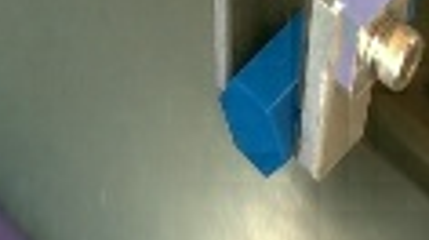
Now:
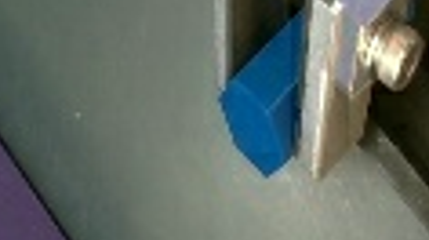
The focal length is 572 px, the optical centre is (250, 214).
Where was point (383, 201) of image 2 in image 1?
[410, 221]
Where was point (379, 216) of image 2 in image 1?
[408, 234]
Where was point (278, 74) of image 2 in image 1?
moved
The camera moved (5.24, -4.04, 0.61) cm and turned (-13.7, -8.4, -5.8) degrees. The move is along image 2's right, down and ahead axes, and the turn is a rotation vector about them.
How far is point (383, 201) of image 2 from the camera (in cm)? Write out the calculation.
Match in image 1: (410, 221)
Lens distortion: small
With the camera's turn undone = (410, 221) rotated by (13.7, 8.4, 5.8) degrees = (516, 101)
Disparity in x = 516 - 383 = 133 px
Pixels from centre = 516 - 250 = 266 px
Depth = (focal length × move right - pixels from centre × move ahead) / disparity = (572 × 5.24 - 266 × 0.61) / 133 = (2997.28 - 162.26) / 133 = 2835.02 / 133 = 21.3 cm
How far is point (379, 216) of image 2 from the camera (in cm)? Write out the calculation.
Match in image 1: (408, 234)
Lens distortion: small, but non-square pixels can throw off triangulation
Depth ≈ 21.4 cm
